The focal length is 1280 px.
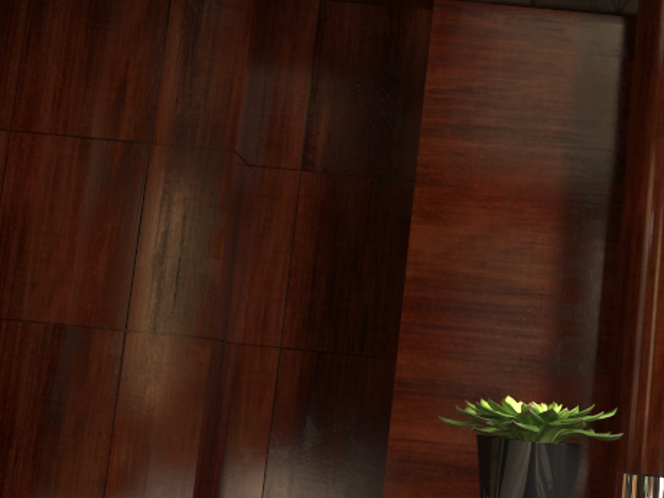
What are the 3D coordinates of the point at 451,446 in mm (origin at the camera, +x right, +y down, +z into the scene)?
(345, 573, 3708)

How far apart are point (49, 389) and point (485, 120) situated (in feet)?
5.31

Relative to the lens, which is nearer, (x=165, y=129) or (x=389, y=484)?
(x=389, y=484)

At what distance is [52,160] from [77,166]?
0.27 feet

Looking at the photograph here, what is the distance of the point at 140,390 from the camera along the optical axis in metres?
4.16

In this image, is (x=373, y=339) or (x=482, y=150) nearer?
(x=482, y=150)

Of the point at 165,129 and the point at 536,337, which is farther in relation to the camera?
the point at 165,129

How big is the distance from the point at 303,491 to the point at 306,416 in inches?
9.7

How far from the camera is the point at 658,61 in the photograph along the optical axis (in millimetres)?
3422

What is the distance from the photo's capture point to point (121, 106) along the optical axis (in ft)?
14.0

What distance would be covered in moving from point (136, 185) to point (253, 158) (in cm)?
43

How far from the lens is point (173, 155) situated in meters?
4.24

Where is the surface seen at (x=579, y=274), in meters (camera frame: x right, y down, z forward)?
(0.73, 0.08, 3.73)

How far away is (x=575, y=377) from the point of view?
369 centimetres

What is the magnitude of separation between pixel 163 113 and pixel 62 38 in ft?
1.38

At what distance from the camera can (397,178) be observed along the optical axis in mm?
4390

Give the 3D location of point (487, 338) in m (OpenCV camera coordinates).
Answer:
(0.45, 0.26, 3.73)

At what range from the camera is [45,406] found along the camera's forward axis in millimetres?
4183

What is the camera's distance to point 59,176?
428cm

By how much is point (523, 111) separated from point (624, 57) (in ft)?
1.15

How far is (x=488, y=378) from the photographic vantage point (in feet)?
12.2
